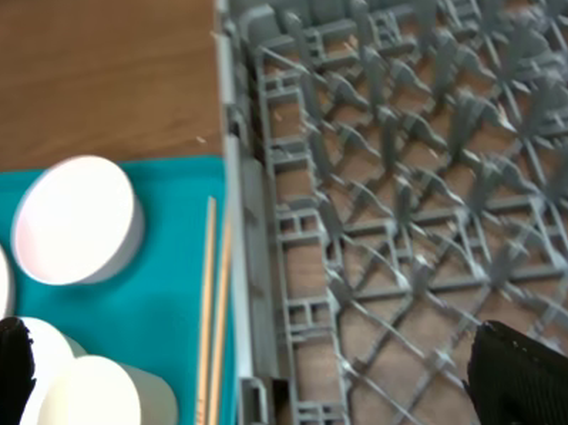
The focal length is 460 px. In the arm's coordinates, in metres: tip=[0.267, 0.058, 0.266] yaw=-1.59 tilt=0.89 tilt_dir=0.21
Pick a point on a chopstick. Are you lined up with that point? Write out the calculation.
Chopstick: pixel (211, 213)
Going straight down, the gripper lands at: (350, 375)
Gap right in the image ≈ -0.113 m
Gap up in the image ≈ 0.135 m
Image right, in the arm's axes = (cos(yaw), sin(yaw)) = (cos(-1.59), sin(-1.59)) = (-0.019, -1.000)
Image up, in the arm's axes = (-sin(yaw), cos(yaw)) = (1.000, -0.019)
Move = gap right × image right + gap up × image up = -0.113 × (-0.019, -1.000) + 0.135 × (1.000, -0.019) = (0.137, 0.110) m
Goal = tip + move = (0.267, 0.058) + (0.137, 0.110) = (0.404, 0.168) m
Distance to move = √(0.137² + 0.110²) = 0.176 m
Lined up (within 0.02 m)? 0.176 ≥ 0.02, so no
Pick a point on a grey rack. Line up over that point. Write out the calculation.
Grey rack: pixel (553, 83)
Going straight down, the gripper lands at: (350, 375)
Gap right in the image ≈ 0.146 m
Gap up in the image ≈ 0.167 m
Image right, in the arm's axes = (cos(yaw), sin(yaw)) = (cos(-1.59), sin(-1.59)) = (-0.019, -1.000)
Image up, in the arm's axes = (-sin(yaw), cos(yaw)) = (1.000, -0.019)
Move = gap right × image right + gap up × image up = 0.146 × (-0.019, -1.000) + 0.167 × (1.000, -0.019) = (0.164, -0.149) m
Goal = tip + move = (0.267, 0.058) + (0.164, -0.149) = (0.431, -0.091) m
Distance to move = √(0.164² + (-0.149)²) = 0.222 m
Lined up before the move (within 0.02 m)? 0.222 ≥ 0.02, so no
